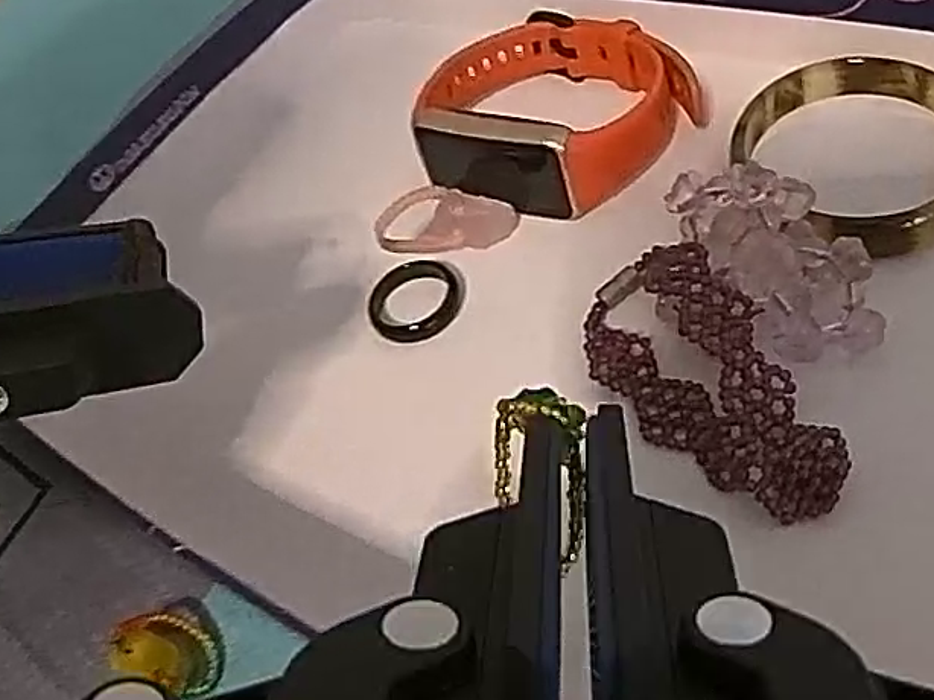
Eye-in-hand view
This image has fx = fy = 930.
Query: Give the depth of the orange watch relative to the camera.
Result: 21.1cm
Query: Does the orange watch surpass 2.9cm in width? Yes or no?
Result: yes
